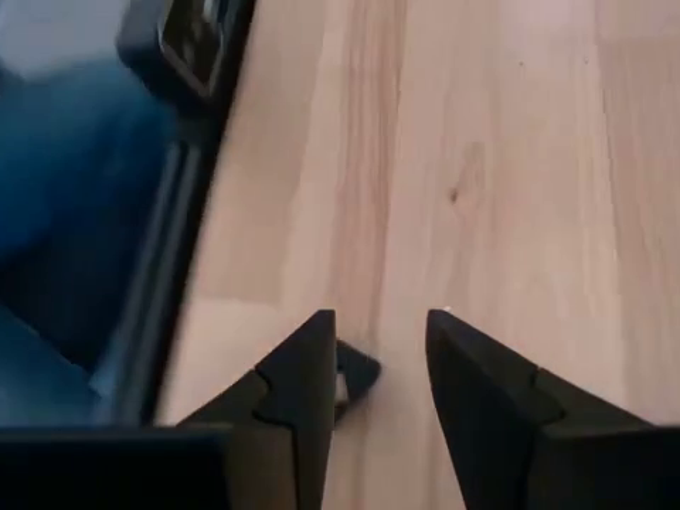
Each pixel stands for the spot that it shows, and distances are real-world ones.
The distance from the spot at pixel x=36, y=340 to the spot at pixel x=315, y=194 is 51 centimetres.
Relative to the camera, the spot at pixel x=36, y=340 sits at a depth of 57 centimetres.
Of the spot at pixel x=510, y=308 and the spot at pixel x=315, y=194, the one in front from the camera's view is the spot at pixel x=510, y=308.
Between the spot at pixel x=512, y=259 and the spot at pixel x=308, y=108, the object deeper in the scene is the spot at pixel x=308, y=108.
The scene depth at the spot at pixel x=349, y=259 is 21 centimetres.
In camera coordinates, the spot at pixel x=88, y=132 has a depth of 62 centimetres.
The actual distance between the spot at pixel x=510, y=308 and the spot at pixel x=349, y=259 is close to 7 centimetres.
